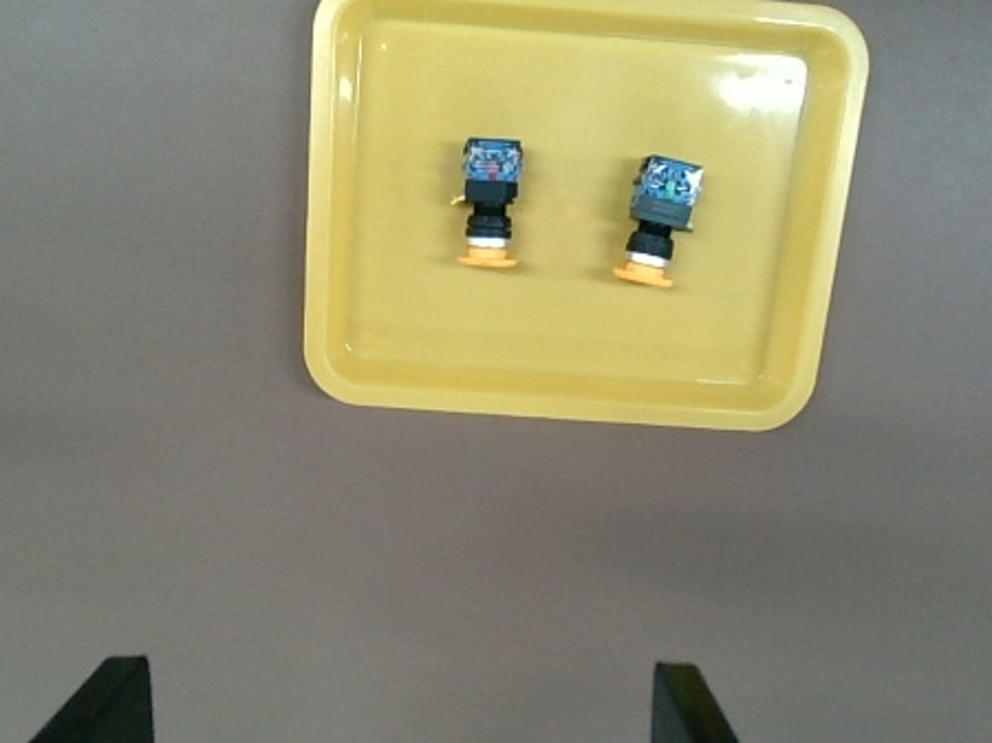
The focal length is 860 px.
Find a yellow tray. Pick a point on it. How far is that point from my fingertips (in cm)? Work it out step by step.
Where the fingertips would meet: at (410, 682), depth ≈ 16.4 cm
Yellow tray: at (600, 76), depth ≈ 53.5 cm
Ahead = object depth - fingertip depth = 53.5 - 16.4 = 37.1 cm
Right of the fingertips ≈ 9.5 cm
Down from the fingertips ≈ -24.6 cm
Straight-line distance = sqrt(ahead^2 + right^2 + down^2) = sqrt(37.1^2 + 9.5^2 + (-24.6)^2) = 45.5 cm
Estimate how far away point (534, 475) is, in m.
0.595
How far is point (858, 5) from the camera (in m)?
0.525
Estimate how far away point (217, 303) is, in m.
0.566
